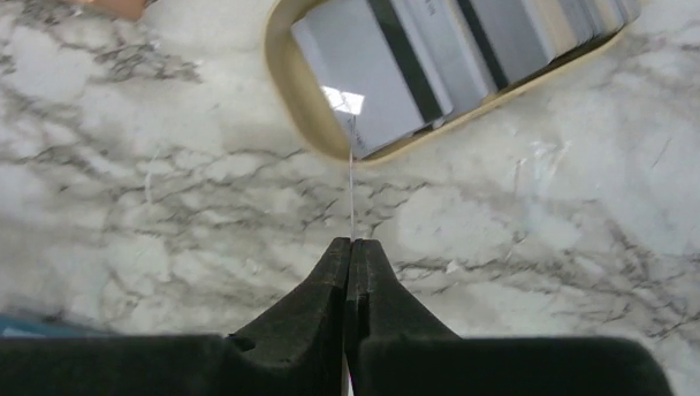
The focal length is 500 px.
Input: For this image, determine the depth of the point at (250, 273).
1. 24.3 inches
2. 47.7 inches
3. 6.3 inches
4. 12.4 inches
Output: 4
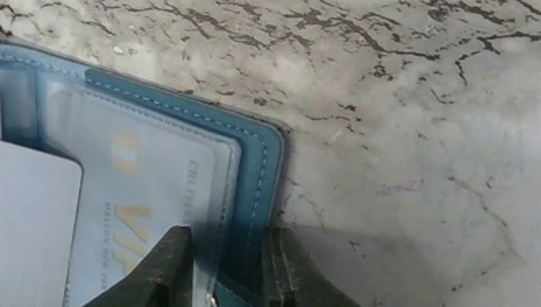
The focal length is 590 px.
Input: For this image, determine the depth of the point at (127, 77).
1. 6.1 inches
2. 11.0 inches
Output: 1
